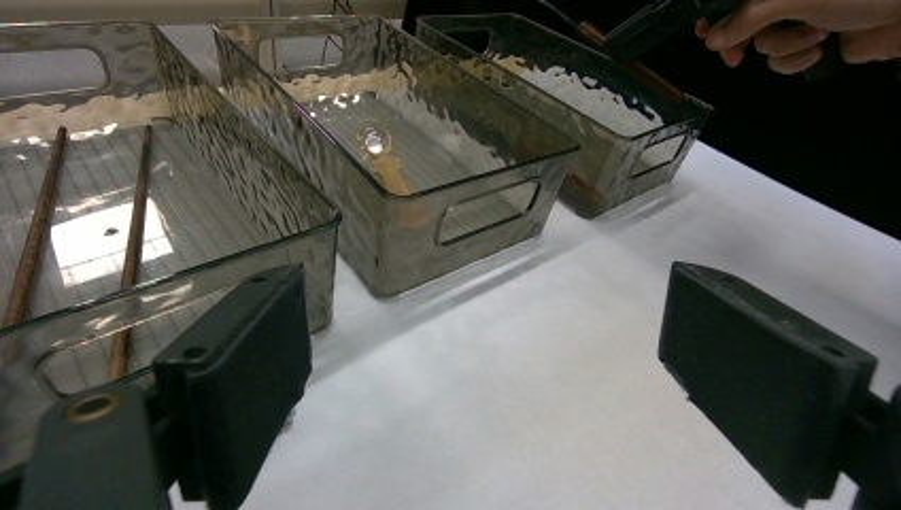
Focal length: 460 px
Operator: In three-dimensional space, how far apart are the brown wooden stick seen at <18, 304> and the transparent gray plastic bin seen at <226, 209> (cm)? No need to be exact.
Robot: 12
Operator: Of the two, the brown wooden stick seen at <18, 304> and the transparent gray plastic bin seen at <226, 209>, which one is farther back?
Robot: transparent gray plastic bin
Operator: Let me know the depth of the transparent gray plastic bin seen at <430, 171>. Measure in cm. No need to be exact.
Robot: 39
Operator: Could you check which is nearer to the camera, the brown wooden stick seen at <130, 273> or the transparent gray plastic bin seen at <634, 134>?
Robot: brown wooden stick
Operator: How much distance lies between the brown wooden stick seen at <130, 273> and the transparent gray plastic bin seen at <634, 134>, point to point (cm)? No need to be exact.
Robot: 45
